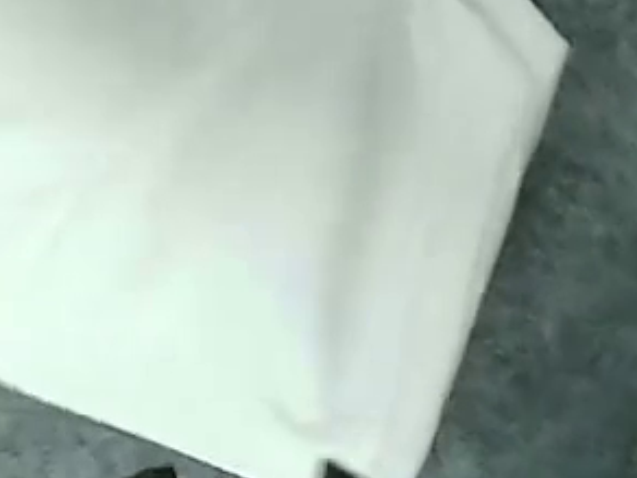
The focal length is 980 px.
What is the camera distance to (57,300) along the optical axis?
0.226 m

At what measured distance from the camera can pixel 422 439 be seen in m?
0.231

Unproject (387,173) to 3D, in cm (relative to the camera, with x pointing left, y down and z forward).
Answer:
(-1.5, -1.4, 21.9)

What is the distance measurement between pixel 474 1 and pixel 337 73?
0.032 m

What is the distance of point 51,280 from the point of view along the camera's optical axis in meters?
0.225

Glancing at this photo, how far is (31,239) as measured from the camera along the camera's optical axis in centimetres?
22.2

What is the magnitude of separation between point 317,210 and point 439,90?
0.119 ft

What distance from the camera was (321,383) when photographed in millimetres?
226

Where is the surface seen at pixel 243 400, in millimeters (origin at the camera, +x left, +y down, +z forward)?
(18, 38, 229)

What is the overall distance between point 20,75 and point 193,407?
85 millimetres

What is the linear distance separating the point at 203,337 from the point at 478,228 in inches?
2.62

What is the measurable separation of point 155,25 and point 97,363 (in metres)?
0.079

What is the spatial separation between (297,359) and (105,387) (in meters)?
0.048

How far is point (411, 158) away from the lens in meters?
0.219

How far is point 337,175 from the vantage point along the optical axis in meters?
0.218

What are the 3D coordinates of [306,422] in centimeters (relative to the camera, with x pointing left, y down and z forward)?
(0.3, 4.3, 22.9)

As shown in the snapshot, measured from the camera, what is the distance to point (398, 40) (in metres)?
0.216

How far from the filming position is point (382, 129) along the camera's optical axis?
217mm
